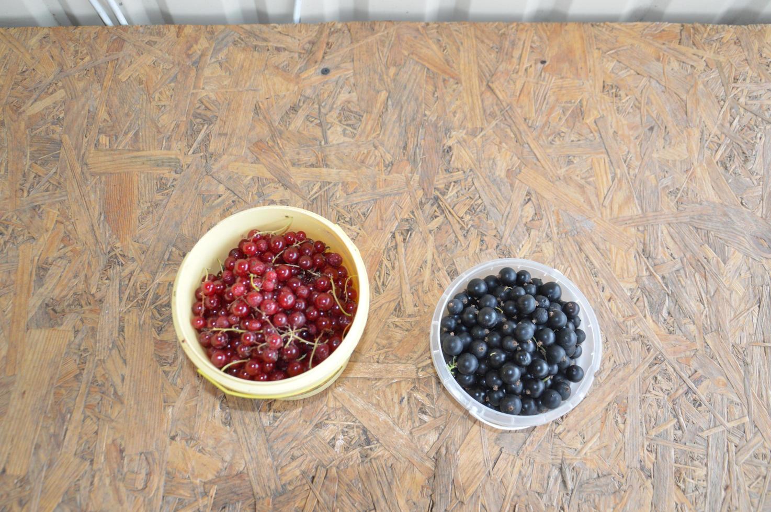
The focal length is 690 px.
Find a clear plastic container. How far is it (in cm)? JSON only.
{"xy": [583, 361], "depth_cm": 47.0}
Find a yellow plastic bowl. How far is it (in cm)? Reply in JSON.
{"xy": [219, 252], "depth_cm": 46.7}
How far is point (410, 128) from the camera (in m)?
0.546
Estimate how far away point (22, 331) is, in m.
0.477
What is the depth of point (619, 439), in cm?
46.4
